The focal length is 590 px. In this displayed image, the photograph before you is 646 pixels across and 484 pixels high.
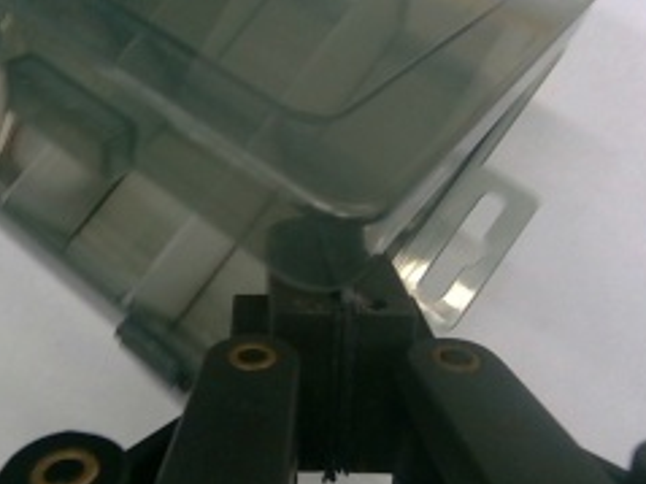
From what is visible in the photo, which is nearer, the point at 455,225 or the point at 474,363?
the point at 474,363

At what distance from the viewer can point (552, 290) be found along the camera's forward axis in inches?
7.15

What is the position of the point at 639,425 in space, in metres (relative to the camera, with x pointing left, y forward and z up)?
(-0.087, 0.171, -0.051)

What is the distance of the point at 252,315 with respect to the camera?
0.294 ft

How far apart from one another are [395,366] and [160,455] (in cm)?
3.3

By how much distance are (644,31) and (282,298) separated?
180 millimetres

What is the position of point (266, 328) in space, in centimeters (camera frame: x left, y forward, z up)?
(0.9, 8.7, -1.3)

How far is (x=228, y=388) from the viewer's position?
2.69 inches

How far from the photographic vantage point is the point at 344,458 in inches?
3.26

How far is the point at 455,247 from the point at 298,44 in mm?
96

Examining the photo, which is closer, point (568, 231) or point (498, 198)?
point (498, 198)

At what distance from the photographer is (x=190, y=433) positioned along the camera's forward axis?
60 millimetres

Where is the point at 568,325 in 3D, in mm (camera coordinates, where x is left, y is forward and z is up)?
(-71, 179, -24)

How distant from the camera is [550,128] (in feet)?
0.640

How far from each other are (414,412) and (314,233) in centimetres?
4.7

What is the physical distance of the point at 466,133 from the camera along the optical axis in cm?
13.5

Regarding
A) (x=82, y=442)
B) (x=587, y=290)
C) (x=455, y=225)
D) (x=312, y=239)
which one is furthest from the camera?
(x=587, y=290)

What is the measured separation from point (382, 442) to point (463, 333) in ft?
0.334

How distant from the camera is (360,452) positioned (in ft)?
0.272

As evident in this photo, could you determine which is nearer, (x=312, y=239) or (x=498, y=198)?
(x=312, y=239)

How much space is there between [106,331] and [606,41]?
190 mm

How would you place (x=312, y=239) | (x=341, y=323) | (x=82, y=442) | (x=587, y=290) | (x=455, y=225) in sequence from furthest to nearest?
(x=587, y=290) → (x=455, y=225) → (x=312, y=239) → (x=341, y=323) → (x=82, y=442)

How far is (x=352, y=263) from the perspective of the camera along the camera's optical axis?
0.317 feet
